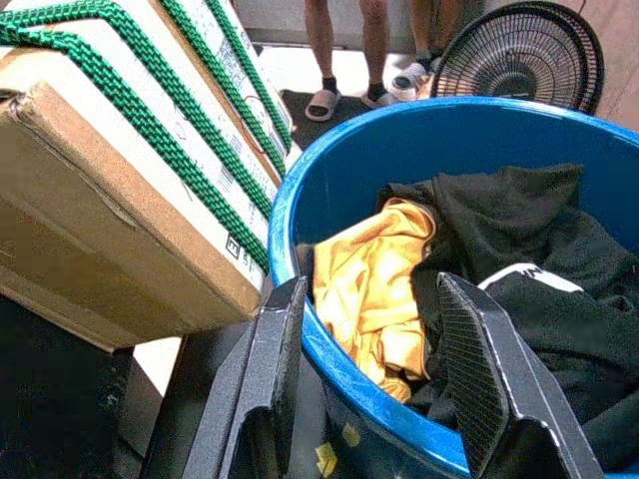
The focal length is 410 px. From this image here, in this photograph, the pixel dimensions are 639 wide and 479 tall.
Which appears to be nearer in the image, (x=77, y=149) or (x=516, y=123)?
(x=77, y=149)

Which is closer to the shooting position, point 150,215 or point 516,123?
point 150,215

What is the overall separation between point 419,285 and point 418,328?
0.03 m

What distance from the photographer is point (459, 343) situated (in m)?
0.09

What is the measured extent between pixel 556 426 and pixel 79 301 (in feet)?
0.87

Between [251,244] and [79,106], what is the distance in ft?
0.42

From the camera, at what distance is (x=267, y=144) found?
0.33 m

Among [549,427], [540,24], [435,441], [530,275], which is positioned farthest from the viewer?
[540,24]

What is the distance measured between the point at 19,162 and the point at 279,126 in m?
0.23

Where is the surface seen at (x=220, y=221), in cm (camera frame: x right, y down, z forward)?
(-6.4, -1.1, 24.7)

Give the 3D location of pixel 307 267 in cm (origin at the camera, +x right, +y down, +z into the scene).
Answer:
(-1.4, 2.1, 30.6)

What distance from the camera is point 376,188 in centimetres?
37.8

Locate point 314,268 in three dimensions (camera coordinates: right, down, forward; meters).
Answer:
(-0.009, 0.023, 0.321)

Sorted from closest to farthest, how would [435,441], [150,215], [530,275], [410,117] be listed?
[435,441]
[150,215]
[530,275]
[410,117]

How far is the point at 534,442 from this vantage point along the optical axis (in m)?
0.07

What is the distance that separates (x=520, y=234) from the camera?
0.30 metres

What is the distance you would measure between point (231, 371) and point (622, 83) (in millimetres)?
947

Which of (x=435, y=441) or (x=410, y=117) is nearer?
(x=435, y=441)

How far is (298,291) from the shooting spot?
10.1 cm

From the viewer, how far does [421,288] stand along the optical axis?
317 millimetres

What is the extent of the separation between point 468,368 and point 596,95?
37.08 inches

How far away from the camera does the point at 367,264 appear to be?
328mm

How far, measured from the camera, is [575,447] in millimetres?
62
